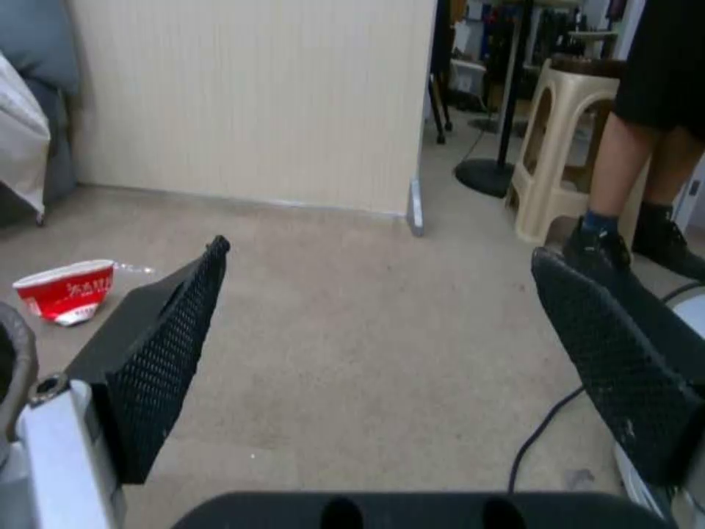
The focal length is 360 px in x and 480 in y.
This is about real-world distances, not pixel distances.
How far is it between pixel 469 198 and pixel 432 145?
27.94 inches

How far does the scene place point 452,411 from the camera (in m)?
0.641

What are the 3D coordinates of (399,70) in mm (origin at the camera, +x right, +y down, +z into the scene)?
(141, -455, 1131)

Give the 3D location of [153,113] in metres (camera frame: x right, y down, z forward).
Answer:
(-0.664, -0.373, 1.182)

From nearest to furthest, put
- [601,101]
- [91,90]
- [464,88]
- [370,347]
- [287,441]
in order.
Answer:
[287,441] < [370,347] < [601,101] < [91,90] < [464,88]

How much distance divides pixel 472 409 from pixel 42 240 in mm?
1131

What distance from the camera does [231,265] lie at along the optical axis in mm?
957

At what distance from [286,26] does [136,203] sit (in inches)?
25.78

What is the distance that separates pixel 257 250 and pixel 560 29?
4.594 m

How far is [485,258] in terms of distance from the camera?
3.571 feet

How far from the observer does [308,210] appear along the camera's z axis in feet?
4.118

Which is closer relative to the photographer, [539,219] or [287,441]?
[287,441]

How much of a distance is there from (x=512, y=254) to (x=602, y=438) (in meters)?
0.574

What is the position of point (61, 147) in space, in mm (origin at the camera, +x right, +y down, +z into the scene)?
(-964, -287, 1171)

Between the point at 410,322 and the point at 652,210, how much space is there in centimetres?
93.6

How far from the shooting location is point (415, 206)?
1.192 metres

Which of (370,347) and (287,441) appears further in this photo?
(370,347)

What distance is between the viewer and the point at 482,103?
3204 millimetres

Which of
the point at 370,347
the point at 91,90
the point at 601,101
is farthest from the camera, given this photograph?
the point at 91,90

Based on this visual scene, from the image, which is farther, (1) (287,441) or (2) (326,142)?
(2) (326,142)

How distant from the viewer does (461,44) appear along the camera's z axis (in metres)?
3.805

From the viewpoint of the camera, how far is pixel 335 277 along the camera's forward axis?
0.948m

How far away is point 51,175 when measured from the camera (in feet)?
3.764
